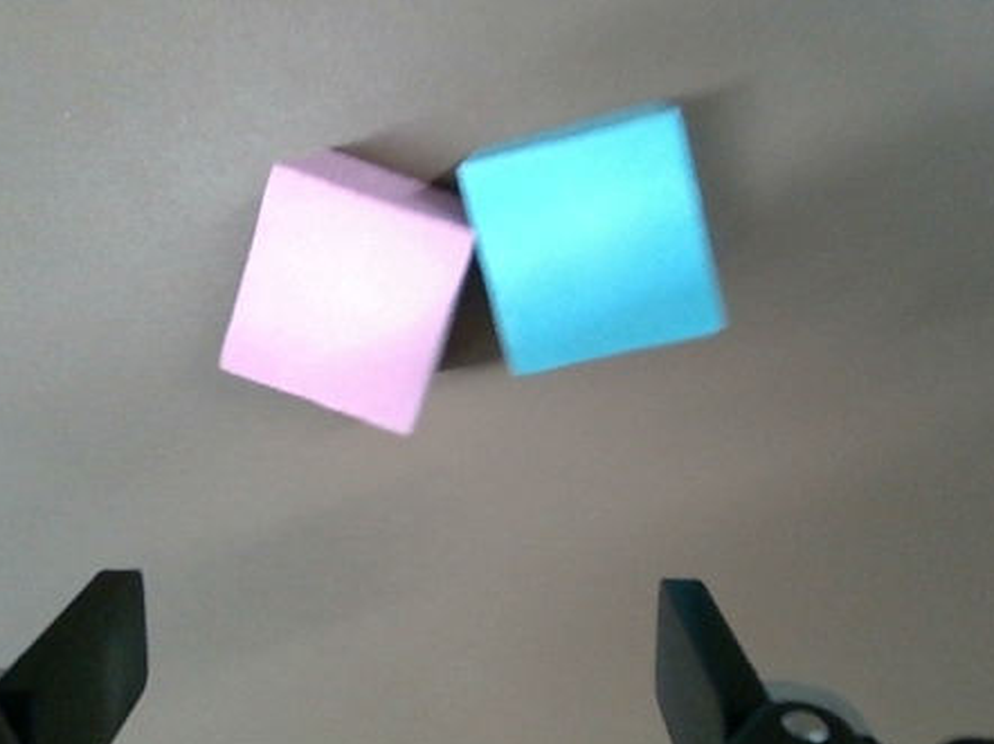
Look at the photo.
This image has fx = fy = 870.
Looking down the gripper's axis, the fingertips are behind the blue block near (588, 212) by 7.6 centimeters.
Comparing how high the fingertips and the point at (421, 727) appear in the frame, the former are higher.
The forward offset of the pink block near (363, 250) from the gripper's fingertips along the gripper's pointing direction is 8.4 centimeters.
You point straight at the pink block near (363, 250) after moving 1.6 centimeters left and 6.7 centimeters up.
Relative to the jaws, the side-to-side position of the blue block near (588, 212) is 4.5 centimeters right.
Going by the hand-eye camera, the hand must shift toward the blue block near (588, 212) up.
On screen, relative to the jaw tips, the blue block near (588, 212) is higher.
